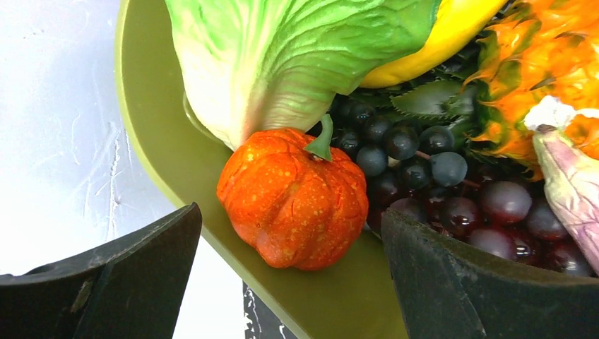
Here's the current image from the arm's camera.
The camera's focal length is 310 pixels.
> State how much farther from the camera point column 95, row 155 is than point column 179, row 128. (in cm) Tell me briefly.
Looks like 5.9 centimeters.
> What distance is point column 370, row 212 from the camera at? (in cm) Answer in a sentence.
Point column 370, row 212 sits about 18.8 centimeters away.
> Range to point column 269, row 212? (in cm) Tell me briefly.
13.4 centimeters or so.
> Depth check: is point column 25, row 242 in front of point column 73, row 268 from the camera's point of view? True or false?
false
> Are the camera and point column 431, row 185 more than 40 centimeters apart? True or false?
false
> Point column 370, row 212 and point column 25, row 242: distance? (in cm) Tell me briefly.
Close to 24.6 centimeters.
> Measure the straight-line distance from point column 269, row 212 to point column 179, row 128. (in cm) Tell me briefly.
roughly 9.8 centimeters
